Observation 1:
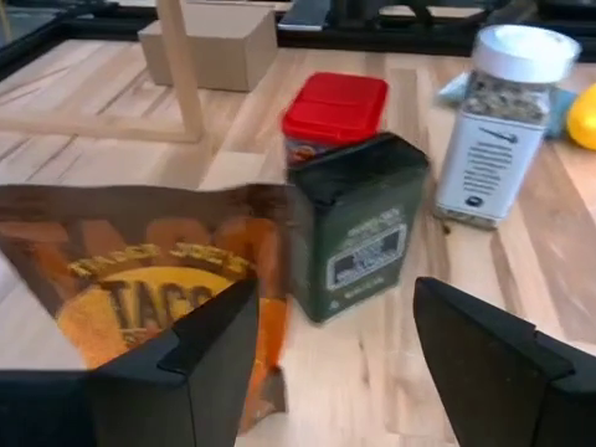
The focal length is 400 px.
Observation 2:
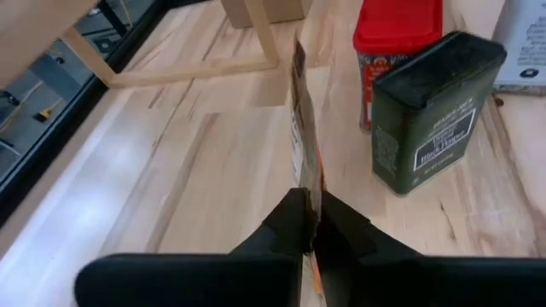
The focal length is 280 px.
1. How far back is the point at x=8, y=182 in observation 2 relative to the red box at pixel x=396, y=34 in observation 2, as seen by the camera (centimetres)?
It's 14.7 cm farther away.
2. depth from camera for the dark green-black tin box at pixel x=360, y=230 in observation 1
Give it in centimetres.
Close to 17.5 cm.
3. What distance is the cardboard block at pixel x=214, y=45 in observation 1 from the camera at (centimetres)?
Its depth is about 37.8 cm.
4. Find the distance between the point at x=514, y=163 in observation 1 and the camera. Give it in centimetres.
Roughly 22.2 cm from the viewpoint.
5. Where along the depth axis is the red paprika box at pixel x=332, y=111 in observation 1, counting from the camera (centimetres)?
I'd estimate 20.3 cm.
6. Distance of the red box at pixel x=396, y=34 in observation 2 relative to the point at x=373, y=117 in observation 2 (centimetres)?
approx 4.9 cm
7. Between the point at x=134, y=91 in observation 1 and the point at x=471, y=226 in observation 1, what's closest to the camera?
It's the point at x=471, y=226 in observation 1.
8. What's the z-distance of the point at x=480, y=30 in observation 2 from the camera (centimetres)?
Roughly 26.1 cm.
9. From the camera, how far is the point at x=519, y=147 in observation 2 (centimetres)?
18.5 cm.
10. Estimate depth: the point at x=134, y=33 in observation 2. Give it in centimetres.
The depth is 46.9 cm.
